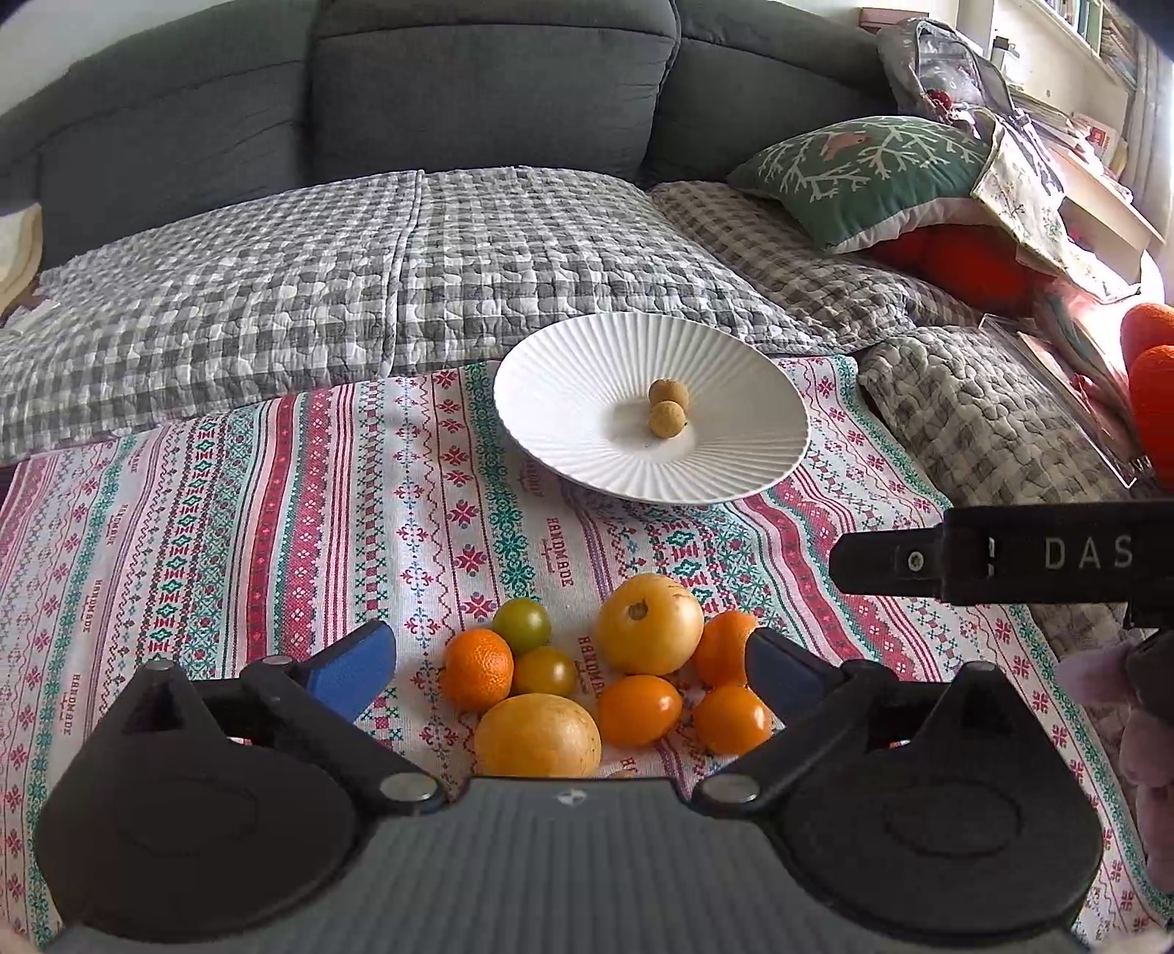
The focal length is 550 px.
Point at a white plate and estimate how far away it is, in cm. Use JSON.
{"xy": [588, 456], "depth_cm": 33.5}
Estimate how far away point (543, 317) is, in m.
0.42
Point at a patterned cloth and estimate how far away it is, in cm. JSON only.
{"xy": [309, 514], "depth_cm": 31.2}
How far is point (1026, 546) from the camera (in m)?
0.08
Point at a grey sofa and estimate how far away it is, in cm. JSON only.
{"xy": [478, 89], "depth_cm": 64.5}
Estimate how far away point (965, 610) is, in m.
0.28
